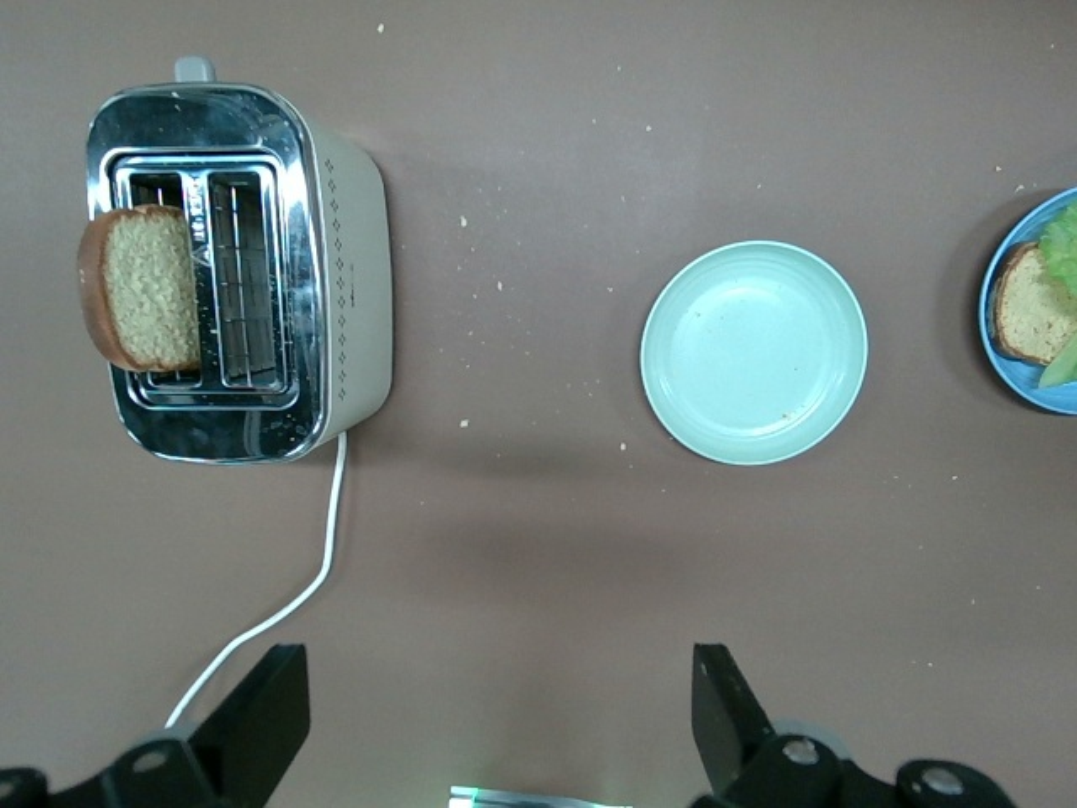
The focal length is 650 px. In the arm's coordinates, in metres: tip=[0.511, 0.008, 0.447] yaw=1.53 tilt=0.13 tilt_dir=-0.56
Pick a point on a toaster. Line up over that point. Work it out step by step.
Toaster: pixel (278, 197)
Spot straight below the gripper: (565, 379)
Error right in the picture ≈ -0.176 m
Error up in the picture ≈ 0.148 m
Picture right, in the arm's axes = (cos(yaw), sin(yaw)) = (cos(1.53), sin(1.53)) = (0.041, 0.999)
Picture up, in the arm's axes = (-sin(yaw), cos(yaw)) = (-0.999, 0.041)
Move = error right × picture right + error up × picture up = -0.176 × (0.041, 0.999) + 0.148 × (-0.999, 0.041) = (-0.155, -0.170) m
Goal = tip + move = (0.511, 0.008) + (-0.155, -0.170) = (0.356, -0.162) m
Length of the move = √((-0.155)² + (-0.170)²) = 0.230 m
Lined up before moving (within 0.02 m)? 0.230 ≥ 0.02, so no
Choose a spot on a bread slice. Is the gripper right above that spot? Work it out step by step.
Bread slice: pixel (137, 273)
Spot straight below the gripper: (565, 379)
Error right in the picture ≈ -0.259 m
Error up in the picture ≈ 0.102 m
Picture right, in the arm's axes = (cos(yaw), sin(yaw)) = (cos(1.53), sin(1.53)) = (0.041, 0.999)
Picture up, in the arm's axes = (-sin(yaw), cos(yaw)) = (-0.999, 0.041)
Move = error right × picture right + error up × picture up = -0.259 × (0.041, 0.999) + 0.102 × (-0.999, 0.041) = (-0.113, -0.255) m
Goal = tip + move = (0.511, 0.008) + (-0.113, -0.255) = (0.398, -0.247) m
Length of the move = √((-0.113)² + (-0.255)²) = 0.279 m
Lined up (within 0.02 m)? 0.279 ≥ 0.02, so no
